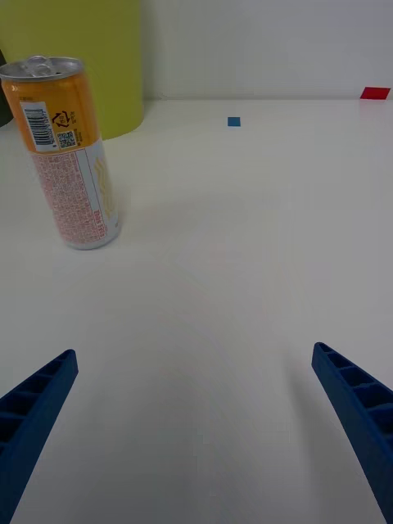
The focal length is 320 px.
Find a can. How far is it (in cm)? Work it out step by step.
Pixel: (72, 156)
Edges: (36, 55), (94, 248)
Size in pixels = √((94 - 36)² + (248 - 55)²) = 202 px
Actual size ≈ 14.1 cm
Distance = focal length × actual size / size in pixels = 320 × 14.1 / 202 = 22.3 cm
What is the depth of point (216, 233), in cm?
28.9
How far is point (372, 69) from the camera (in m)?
0.524
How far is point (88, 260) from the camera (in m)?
0.266
